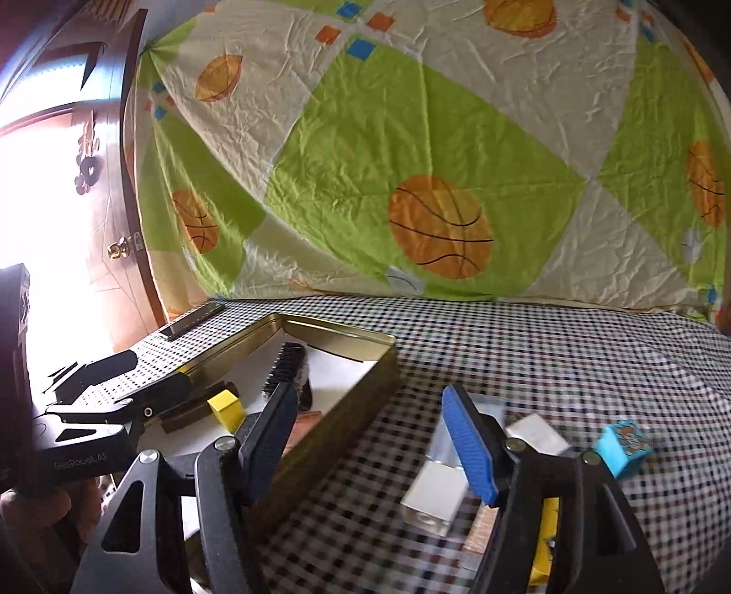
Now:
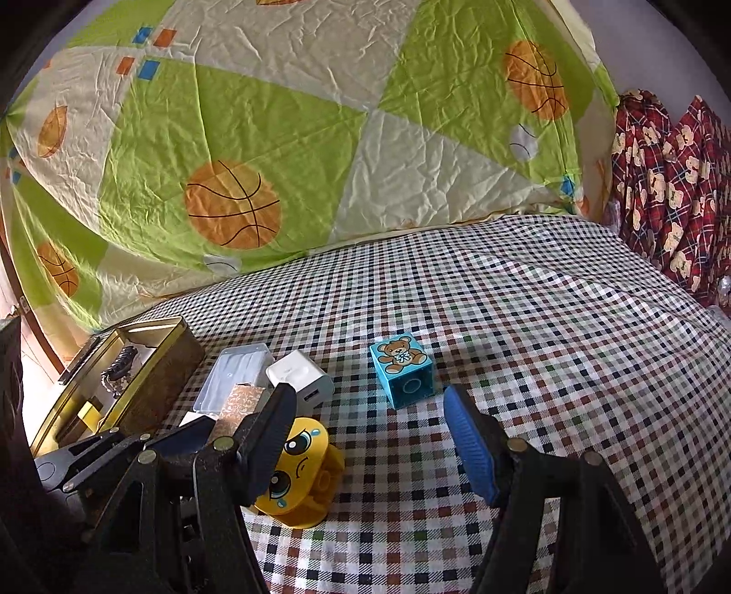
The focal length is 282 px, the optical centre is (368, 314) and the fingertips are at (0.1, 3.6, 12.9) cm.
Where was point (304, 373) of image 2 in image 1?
[552, 442]
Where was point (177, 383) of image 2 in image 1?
[372, 410]
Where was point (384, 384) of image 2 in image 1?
[620, 462]
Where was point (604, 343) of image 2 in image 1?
out of view
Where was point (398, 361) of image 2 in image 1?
[631, 445]
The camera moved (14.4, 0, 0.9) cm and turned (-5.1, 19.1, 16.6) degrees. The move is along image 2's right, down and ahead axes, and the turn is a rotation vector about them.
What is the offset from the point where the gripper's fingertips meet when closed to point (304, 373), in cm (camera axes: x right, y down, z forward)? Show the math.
Match in image 1: (552, 442)
Lens distortion: too large to triangulate
Estimated depth ≈ 20.1 cm
Right of the camera ≈ -4.7 cm
Down from the camera ≈ 4.4 cm
From the fingertips = (right, down, depth) - fingertips = (-4.7, 4.4, 20.1) - (0.1, 3.6, 12.9) = (-4.8, 0.8, 7.2) cm
Between the fingers? no
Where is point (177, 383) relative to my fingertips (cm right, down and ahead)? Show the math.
Match in image 1: (372, 410)
Lens distortion: too large to triangulate
Estimated depth ≈ 23.9 cm
Right of the camera ≈ -20.0 cm
Down from the camera ≈ 7.2 cm
From the fingertips = (right, down, depth) - fingertips = (-20.0, 7.2, 23.9) - (0.1, 3.6, 12.9) = (-20.1, 3.6, 11.0) cm
Between the fingers? no
